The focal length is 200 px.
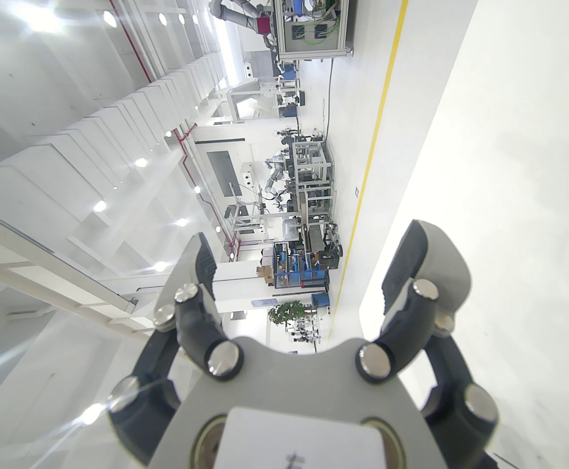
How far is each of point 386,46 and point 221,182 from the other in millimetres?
8811

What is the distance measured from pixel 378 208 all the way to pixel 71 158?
15.761 feet

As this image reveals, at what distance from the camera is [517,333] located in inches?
8.43

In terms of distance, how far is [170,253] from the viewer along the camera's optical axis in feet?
21.337

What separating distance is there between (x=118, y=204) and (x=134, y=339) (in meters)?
3.957

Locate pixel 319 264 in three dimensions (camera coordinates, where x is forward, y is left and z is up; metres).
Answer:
(4.278, -0.391, -0.964)

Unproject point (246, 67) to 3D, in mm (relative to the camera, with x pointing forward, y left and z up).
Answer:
(8126, 2283, 6246)

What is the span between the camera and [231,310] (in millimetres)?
6181

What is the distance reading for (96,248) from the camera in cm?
417.3

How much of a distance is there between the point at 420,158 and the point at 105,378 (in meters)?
7.834

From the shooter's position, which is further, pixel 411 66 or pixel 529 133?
pixel 411 66

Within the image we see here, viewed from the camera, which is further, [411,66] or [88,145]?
[88,145]

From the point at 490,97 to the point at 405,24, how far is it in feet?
5.868

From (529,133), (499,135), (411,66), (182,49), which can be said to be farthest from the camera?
(182,49)

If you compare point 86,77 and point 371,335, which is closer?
point 371,335

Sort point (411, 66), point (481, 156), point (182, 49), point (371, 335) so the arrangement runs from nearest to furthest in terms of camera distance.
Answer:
point (481, 156) → point (371, 335) → point (411, 66) → point (182, 49)

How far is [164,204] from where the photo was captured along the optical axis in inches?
254.30

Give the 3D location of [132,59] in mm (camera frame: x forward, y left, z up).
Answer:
(5505, 4696, 4438)

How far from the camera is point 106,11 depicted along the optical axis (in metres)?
4.770

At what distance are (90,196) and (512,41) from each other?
5.136 m

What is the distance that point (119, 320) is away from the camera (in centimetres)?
523.9

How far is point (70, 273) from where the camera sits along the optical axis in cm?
369.8

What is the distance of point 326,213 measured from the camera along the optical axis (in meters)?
4.597
